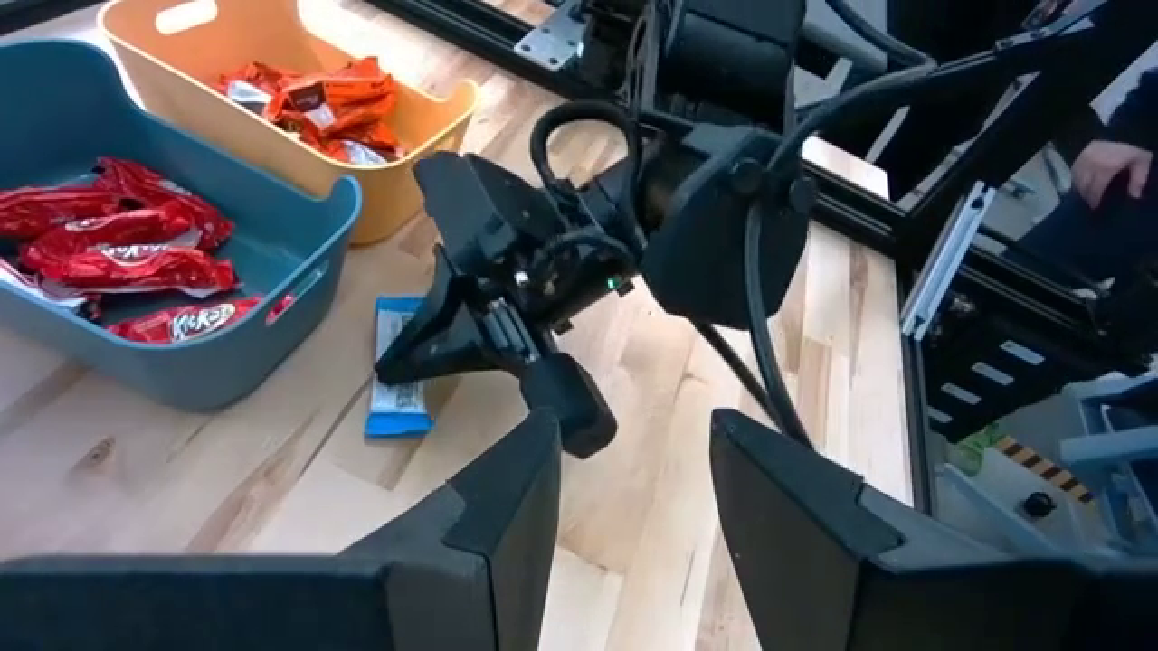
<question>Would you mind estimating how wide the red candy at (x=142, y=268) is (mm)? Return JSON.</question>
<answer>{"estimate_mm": 26}</answer>
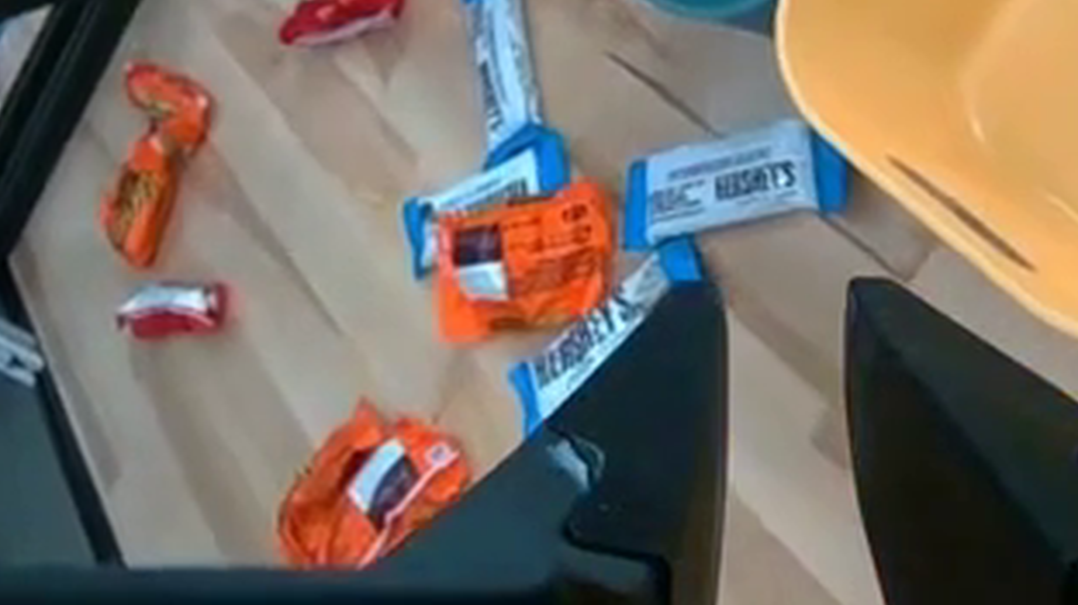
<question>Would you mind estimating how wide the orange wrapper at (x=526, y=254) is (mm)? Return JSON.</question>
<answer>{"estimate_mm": 48}</answer>
